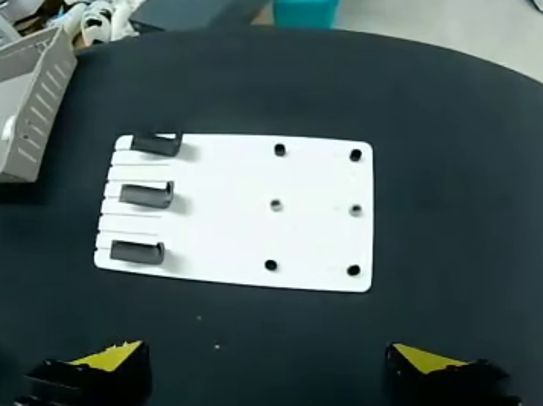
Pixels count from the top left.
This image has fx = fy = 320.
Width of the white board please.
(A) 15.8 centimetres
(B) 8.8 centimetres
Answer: (A) 15.8 centimetres
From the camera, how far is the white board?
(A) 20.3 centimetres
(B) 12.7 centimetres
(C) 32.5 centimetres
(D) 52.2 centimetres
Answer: (C) 32.5 centimetres
